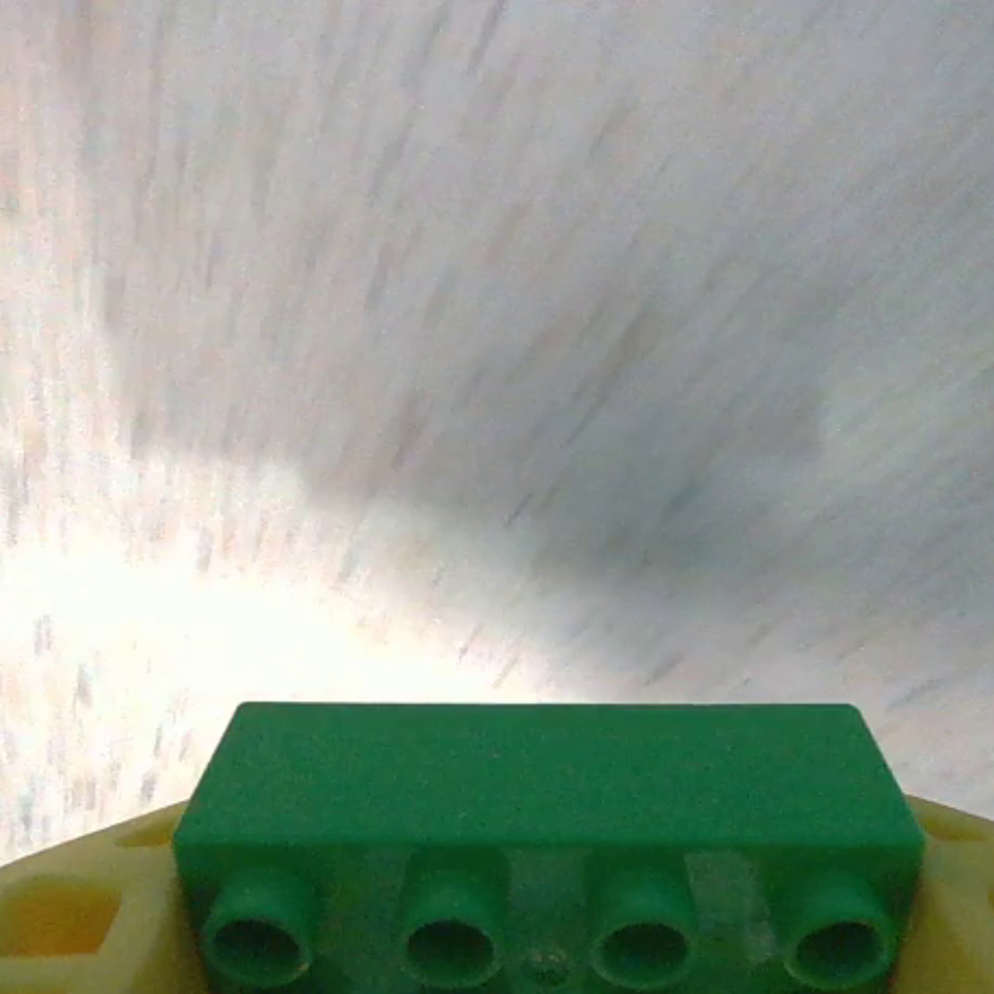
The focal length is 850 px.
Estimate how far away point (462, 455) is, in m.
0.14
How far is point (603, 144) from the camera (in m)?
0.13
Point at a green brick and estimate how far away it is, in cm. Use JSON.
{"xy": [553, 871], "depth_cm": 7.2}
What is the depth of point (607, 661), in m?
0.15
